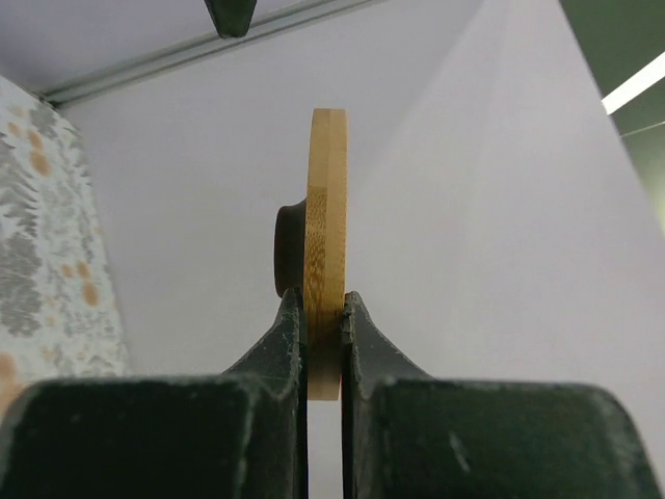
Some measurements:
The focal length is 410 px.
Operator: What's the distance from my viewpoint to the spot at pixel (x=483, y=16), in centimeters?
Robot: Estimated at 74.4 centimeters.
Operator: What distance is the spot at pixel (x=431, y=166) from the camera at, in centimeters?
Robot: I'd say 71.3 centimeters.
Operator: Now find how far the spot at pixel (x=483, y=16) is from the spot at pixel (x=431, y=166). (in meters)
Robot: My estimate is 0.306 meters.
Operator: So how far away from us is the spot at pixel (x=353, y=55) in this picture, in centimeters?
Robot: It's roughly 75.2 centimeters from the lens.
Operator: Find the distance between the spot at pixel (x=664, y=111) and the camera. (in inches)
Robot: Approximately 73.8 inches.
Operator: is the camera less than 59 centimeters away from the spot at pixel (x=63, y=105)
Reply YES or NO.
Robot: NO
